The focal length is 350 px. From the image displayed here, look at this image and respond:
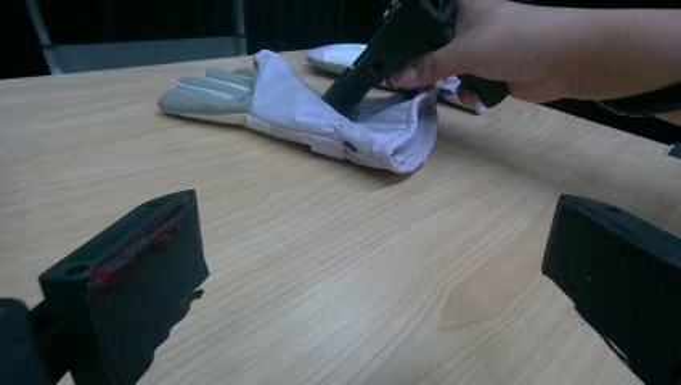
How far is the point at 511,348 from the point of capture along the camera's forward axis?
0.148 m

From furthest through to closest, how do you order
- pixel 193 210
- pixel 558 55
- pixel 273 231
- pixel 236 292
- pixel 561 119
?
1. pixel 561 119
2. pixel 558 55
3. pixel 273 231
4. pixel 236 292
5. pixel 193 210

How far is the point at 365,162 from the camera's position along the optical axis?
0.829ft

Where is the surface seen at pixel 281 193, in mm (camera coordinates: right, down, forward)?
(-39, 0, 232)

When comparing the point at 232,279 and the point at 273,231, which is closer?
the point at 232,279

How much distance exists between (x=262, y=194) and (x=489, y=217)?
14.9 cm

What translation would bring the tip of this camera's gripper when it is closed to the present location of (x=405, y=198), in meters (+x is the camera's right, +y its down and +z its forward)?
(0.035, -0.004, 0.126)

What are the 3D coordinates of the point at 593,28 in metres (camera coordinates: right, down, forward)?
(0.155, -0.102, 0.213)

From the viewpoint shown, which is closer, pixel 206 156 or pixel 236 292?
pixel 236 292

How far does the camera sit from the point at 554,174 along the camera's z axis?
0.929 ft

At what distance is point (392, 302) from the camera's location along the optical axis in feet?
0.540

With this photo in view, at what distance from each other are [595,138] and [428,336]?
12.47 inches

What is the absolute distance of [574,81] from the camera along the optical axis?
0.232 m

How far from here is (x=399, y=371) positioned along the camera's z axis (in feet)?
0.447

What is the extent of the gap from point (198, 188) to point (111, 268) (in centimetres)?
18.2

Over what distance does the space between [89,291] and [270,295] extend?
115 millimetres

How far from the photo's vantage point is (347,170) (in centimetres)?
26.3

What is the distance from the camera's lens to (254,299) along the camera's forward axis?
159 millimetres

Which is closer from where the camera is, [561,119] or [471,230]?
[471,230]

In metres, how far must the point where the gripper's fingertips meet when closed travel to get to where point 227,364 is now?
0.081

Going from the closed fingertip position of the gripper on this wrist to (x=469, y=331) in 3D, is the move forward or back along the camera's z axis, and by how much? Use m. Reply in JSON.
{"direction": "forward", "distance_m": 0.041}

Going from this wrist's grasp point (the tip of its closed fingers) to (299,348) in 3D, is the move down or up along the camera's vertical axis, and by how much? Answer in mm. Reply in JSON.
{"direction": "down", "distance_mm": 56}

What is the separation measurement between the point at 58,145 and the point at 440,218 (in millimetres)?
285

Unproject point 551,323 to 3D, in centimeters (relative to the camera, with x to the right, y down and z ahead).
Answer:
(9.8, 6.1, 16.1)

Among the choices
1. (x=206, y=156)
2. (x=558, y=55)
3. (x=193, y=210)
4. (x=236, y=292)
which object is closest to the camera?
(x=193, y=210)

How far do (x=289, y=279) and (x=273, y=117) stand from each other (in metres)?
0.151

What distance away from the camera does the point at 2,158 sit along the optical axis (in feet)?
0.788
